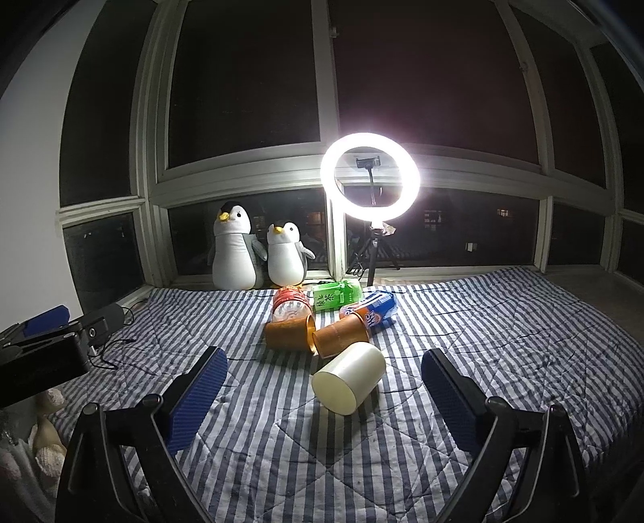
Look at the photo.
[request] What's the straight distance from the striped bedspread at 503,346 over to the spot at pixel 146,326, in centimeters? Reply in plain English.
[reply] The distance separating the striped bedspread at 503,346 and the spot at pixel 146,326 is roughly 89.0 centimetres.
[request] Would the cream cup at 349,377 be farther from the viewpoint than the spot at pixel 259,312? (yes/no)
[reply] No
[request] Which one's nearer, the striped bedspread at 503,346 or the spot at pixel 514,305? Reply in plain English.
[reply] In the depth comparison of the striped bedspread at 503,346 and the spot at pixel 514,305, the closer one is the striped bedspread at 503,346.
